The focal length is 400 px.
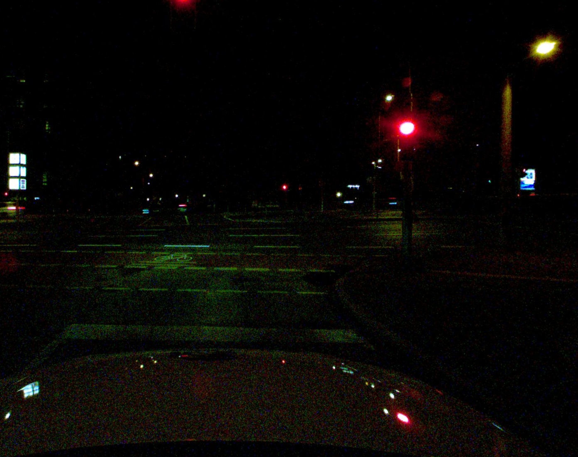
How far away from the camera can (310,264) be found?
10.2 metres

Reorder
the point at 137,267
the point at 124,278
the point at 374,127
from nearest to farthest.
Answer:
the point at 124,278, the point at 137,267, the point at 374,127

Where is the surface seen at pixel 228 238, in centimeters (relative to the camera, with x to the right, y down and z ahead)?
(-237, 40, 1585)

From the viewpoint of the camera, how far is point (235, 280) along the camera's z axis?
7948 mm

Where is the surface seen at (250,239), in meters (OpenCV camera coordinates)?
(-1.52, 0.43, 15.71)

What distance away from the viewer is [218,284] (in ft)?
24.2

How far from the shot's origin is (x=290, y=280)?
8151mm

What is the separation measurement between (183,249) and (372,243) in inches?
257

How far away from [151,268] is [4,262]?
3.89 m

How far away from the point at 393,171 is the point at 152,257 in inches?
1794

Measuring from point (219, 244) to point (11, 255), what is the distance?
21.1ft

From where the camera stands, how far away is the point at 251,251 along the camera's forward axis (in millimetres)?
12037

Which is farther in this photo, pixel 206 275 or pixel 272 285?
pixel 206 275

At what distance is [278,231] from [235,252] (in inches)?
270

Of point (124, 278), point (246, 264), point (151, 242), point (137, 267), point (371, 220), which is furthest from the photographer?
point (371, 220)

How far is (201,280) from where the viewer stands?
7.57m

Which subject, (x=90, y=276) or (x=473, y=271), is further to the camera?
(x=473, y=271)

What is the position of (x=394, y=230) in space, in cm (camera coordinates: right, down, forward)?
(443, 6, 1922)

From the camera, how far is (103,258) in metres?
10.0

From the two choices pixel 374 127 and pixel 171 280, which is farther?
pixel 374 127

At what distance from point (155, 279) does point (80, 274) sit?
1.60 m

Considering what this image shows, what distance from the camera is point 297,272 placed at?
9.08 meters

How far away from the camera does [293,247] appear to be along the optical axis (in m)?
13.5
